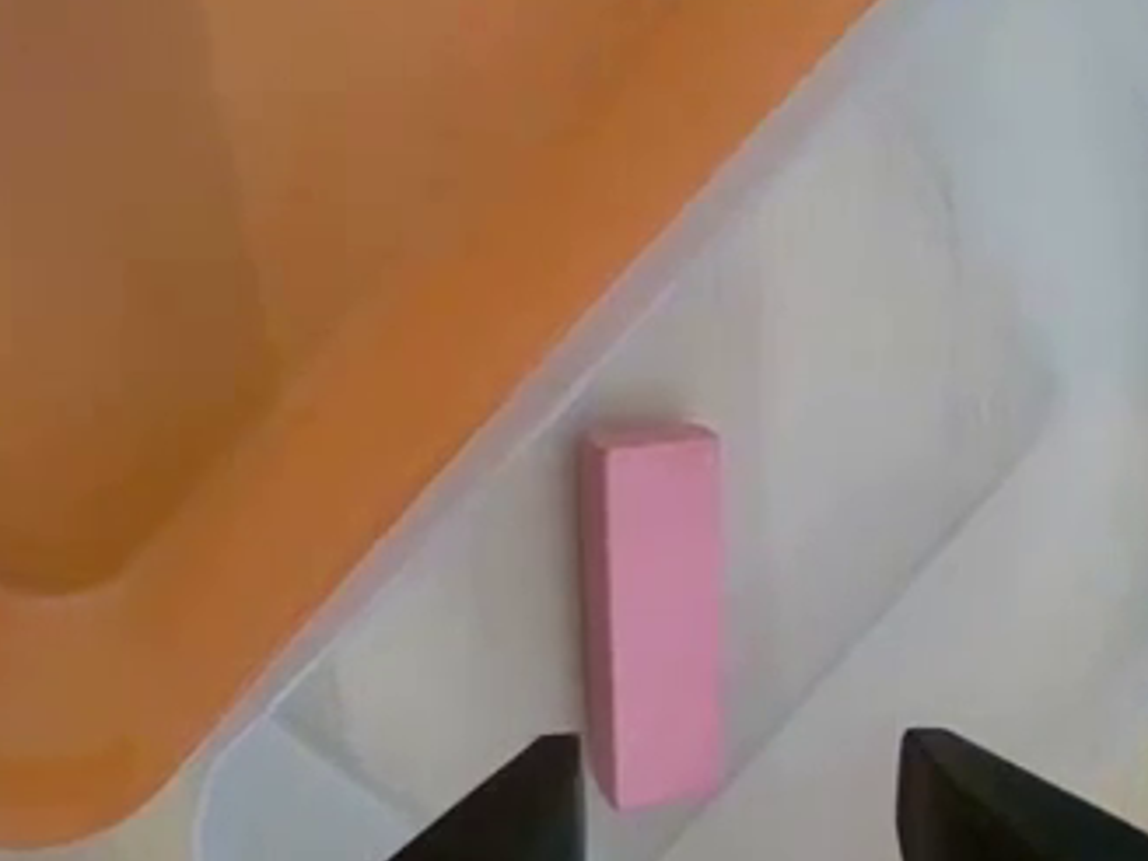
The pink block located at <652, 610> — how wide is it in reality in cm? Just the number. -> 2.7
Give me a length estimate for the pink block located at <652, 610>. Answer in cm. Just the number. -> 7.8
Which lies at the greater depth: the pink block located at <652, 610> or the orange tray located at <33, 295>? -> pink block
